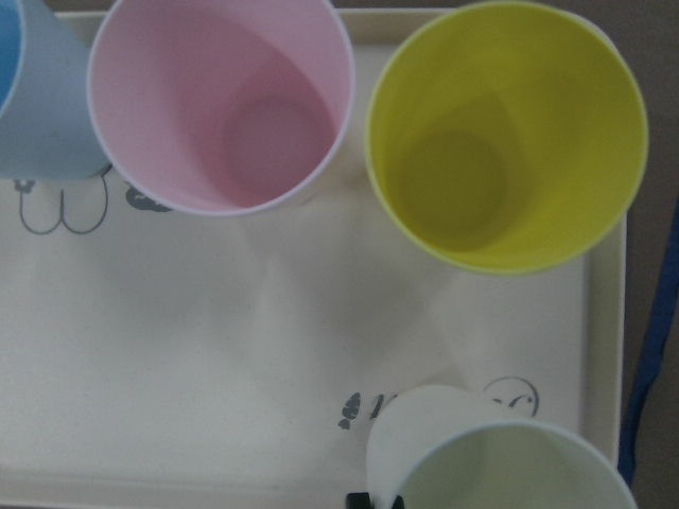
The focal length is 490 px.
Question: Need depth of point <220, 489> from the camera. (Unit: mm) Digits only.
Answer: 222

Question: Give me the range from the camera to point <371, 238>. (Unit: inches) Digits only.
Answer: 8.7

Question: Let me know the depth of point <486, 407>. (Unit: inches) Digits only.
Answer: 6.6

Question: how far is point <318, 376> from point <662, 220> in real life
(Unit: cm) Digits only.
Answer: 16.6

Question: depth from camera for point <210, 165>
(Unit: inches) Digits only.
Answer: 8.1

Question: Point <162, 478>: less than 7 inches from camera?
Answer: no

